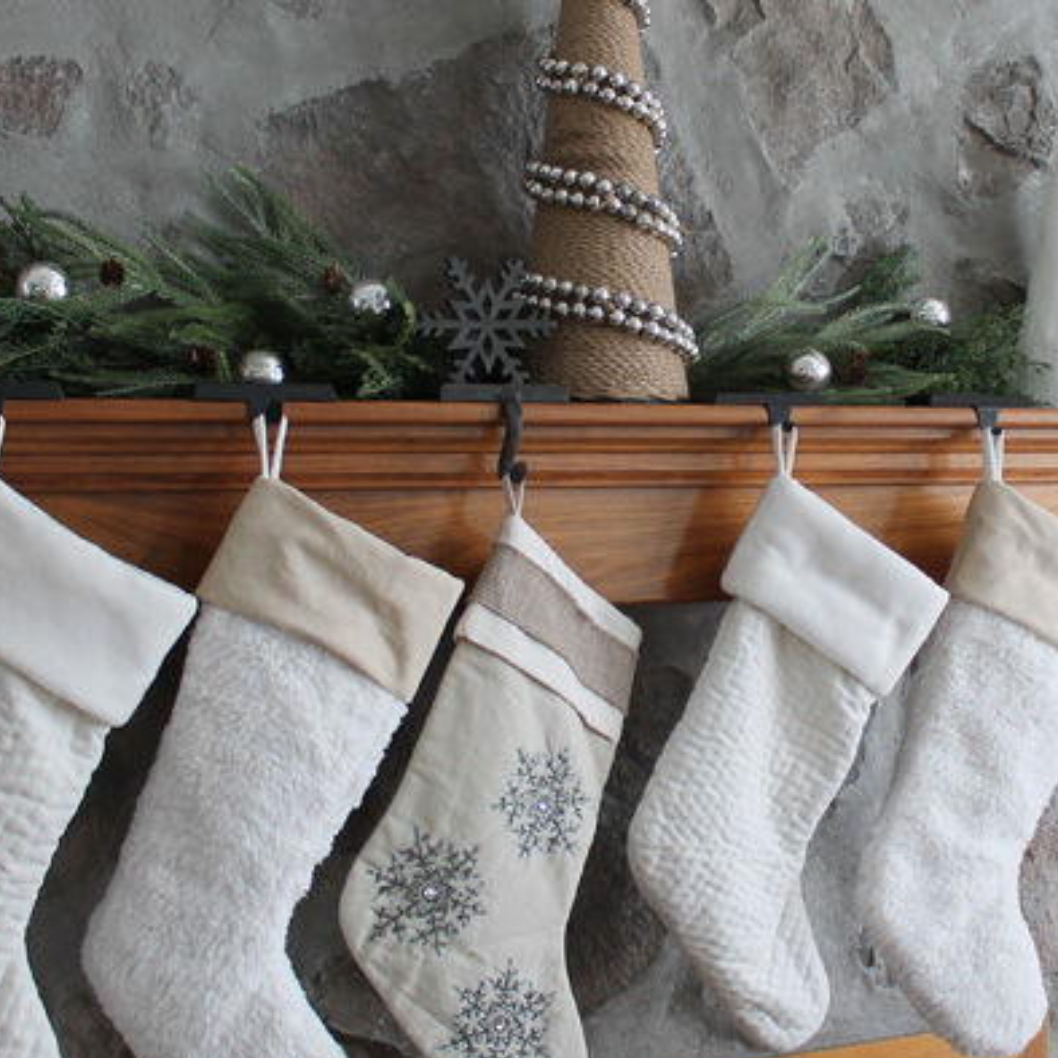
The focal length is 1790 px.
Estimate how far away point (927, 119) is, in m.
1.808
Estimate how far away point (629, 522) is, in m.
1.536
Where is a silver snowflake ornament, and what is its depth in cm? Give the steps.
Location: (487, 323)
Edge pixels: (463, 261), (495, 379)
Apparent size = √((495 - 463)² + (379 - 261)²) = 122 px
True size ≈ 10.2 cm
Depth = focal length × true size / apparent size = 1790 × 10.2 / 122 = 149.7 cm
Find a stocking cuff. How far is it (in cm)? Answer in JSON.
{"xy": [46, 600], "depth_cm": 130.8}
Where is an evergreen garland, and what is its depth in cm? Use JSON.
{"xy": [361, 347], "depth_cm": 142.5}
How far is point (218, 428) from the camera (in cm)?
137.5
